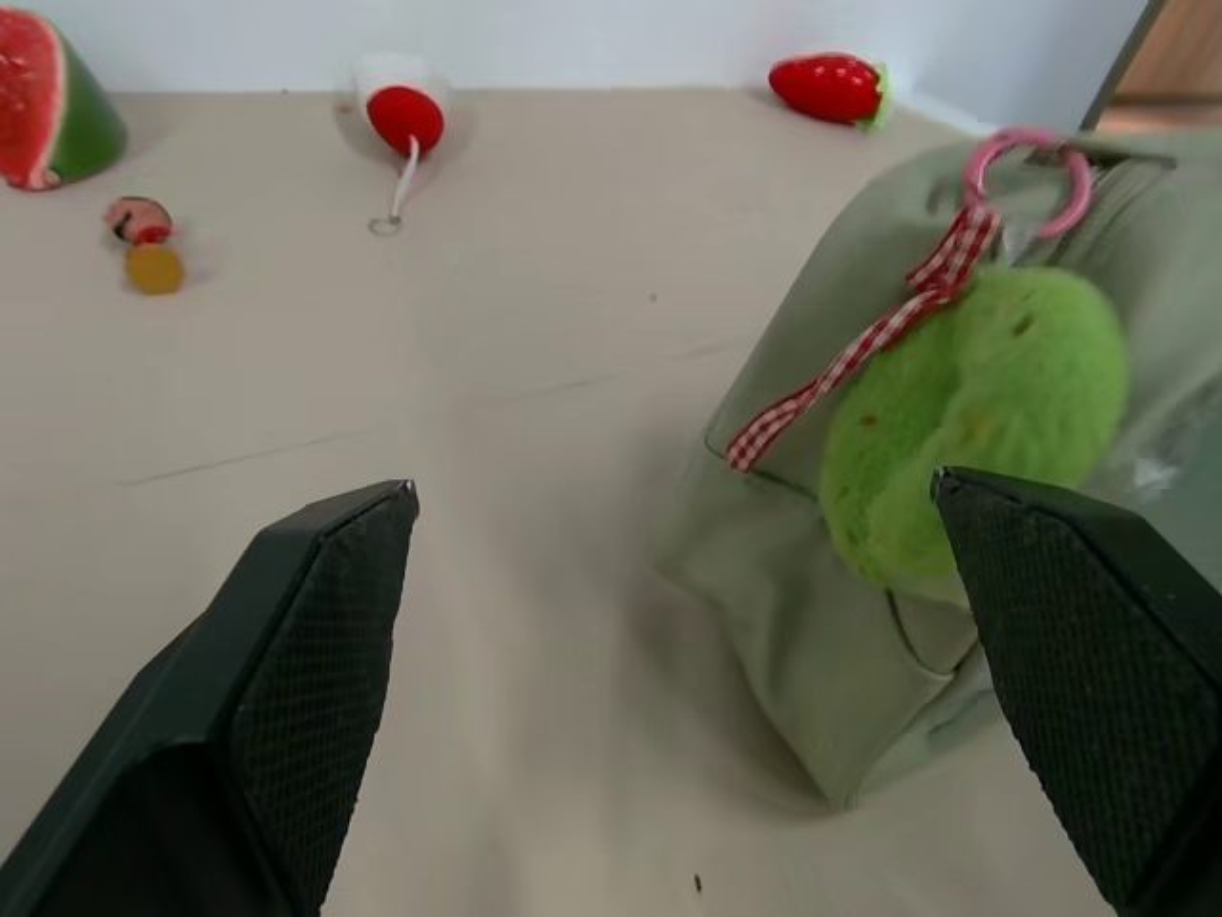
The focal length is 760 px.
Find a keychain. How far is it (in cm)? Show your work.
Position in the image: (970, 432)
Edges: (902, 307), (1094, 467)
Size in the image = sqrt((1094 - 902)**2 + (467 - 307)**2) = 250 px
Actual size ~ 4.4 cm
Distance from the camera = focal length * actual size / size in the image = 760 * 4.4 / 250 = 13.4 cm
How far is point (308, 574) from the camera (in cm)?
7.1
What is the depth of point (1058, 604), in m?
0.076
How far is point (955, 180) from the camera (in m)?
0.151
